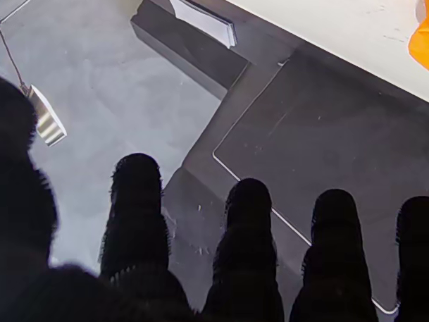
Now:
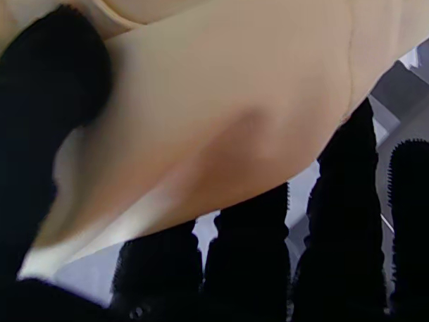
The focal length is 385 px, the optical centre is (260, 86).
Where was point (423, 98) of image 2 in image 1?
[242, 70]
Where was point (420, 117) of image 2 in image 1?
[241, 83]
